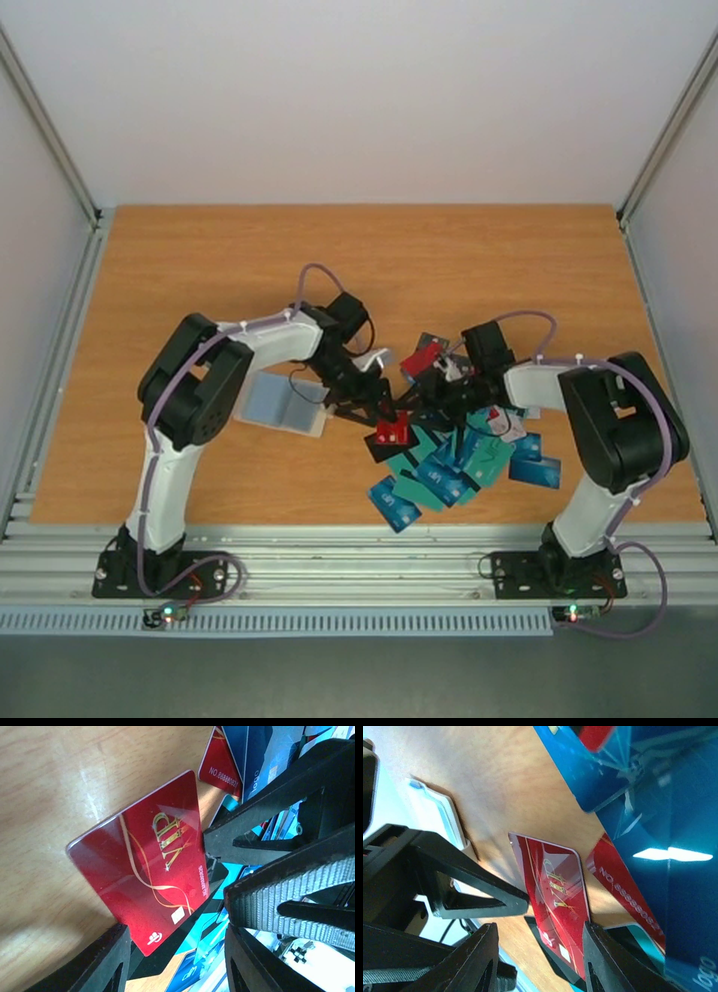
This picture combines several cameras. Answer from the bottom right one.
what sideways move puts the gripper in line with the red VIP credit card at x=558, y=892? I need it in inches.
0.3 to the right
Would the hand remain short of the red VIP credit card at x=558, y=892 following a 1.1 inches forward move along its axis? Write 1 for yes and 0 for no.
0
